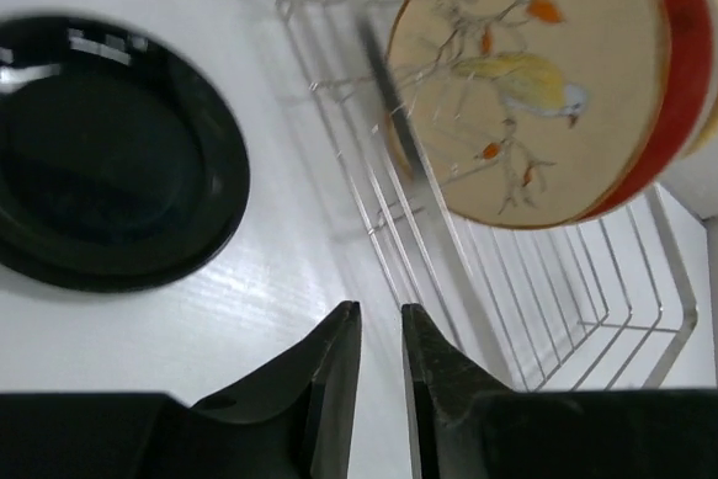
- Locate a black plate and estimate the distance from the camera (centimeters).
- (105,184), 25.2 cm
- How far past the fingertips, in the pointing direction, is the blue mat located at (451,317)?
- I can't see the blue mat here.
